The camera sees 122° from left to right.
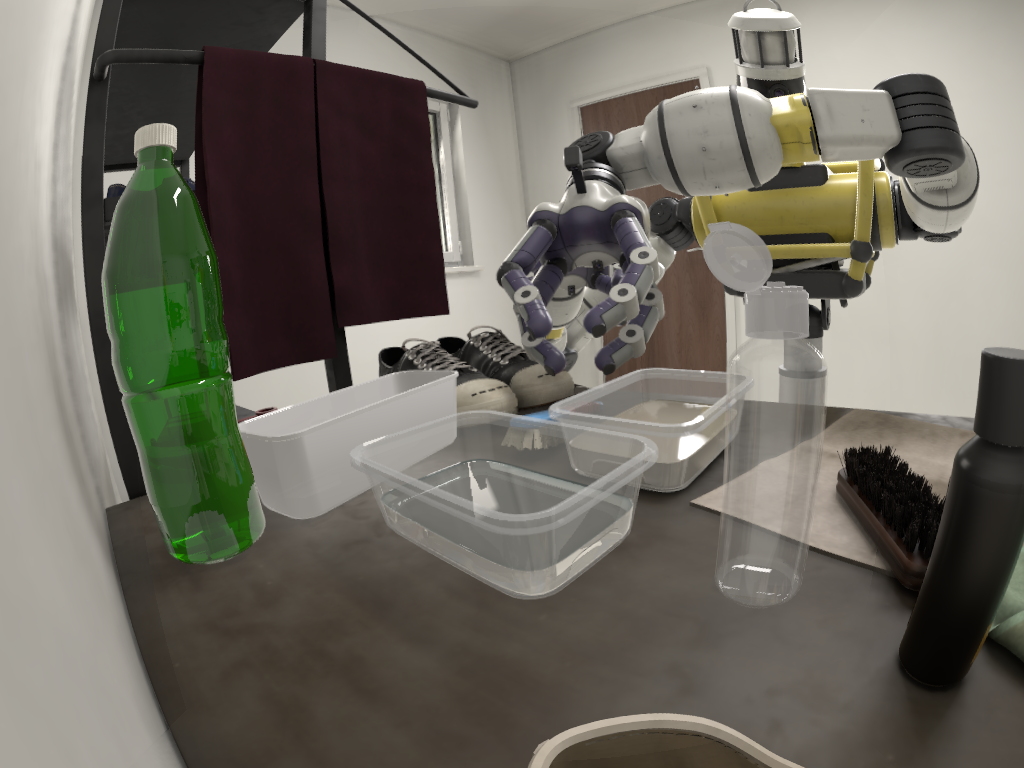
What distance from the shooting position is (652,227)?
120.3 centimetres

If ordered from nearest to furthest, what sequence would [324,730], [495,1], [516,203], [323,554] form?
[324,730] → [323,554] → [495,1] → [516,203]

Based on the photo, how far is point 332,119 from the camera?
47.4cm

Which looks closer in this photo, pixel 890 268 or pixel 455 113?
pixel 890 268

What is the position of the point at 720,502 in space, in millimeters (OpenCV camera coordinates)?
(140, 80, 296)

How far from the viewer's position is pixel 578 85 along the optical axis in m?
2.580

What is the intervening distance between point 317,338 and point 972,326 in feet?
8.566

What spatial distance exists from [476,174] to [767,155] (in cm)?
248.5

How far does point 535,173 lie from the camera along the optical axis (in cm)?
294.6

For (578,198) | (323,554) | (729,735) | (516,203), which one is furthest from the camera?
(516,203)

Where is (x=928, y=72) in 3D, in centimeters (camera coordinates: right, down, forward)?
(198.9, -148.7, 132.7)

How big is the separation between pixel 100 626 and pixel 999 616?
370 mm

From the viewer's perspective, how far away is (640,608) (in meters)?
0.210

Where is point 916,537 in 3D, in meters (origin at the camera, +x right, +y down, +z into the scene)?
(0.198, 0.075, 0.168)

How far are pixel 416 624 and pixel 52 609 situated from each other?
173 millimetres

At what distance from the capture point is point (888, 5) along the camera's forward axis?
1.318 m

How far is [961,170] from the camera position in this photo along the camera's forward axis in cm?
45.5

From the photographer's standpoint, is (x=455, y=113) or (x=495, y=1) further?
(x=455, y=113)

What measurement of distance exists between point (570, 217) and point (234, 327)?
0.383 meters

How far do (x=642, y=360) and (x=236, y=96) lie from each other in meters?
2.624

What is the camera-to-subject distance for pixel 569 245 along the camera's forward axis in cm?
56.7

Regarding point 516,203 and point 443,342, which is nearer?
point 443,342

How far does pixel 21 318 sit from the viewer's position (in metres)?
0.118
